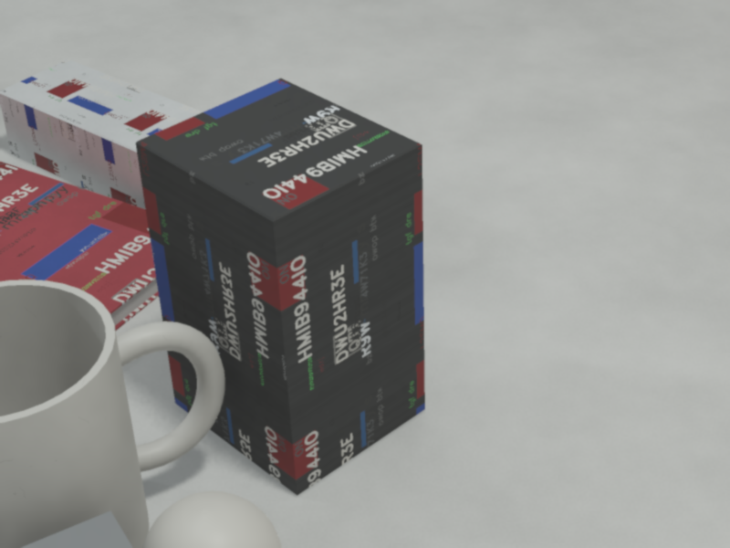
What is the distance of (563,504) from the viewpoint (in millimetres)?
483

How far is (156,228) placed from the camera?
0.483 metres

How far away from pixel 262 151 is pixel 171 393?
0.435 ft

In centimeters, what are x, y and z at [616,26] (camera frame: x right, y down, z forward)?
(15.6, -15.3, 81.7)

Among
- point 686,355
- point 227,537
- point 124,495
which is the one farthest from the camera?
point 686,355

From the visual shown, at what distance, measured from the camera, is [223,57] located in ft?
2.626

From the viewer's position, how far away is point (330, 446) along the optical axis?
492mm

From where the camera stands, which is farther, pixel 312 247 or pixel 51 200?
pixel 51 200

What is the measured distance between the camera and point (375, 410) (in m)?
0.503

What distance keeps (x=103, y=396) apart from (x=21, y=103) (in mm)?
300

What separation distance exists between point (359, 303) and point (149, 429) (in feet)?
0.369

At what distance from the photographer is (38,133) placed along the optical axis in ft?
2.234

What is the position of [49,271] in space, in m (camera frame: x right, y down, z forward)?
(-0.143, -0.001, 0.598)

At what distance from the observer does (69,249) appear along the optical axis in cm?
61.2

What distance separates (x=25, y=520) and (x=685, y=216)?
0.358 m

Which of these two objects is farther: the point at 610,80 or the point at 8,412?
the point at 610,80

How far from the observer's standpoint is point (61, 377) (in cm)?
47.9
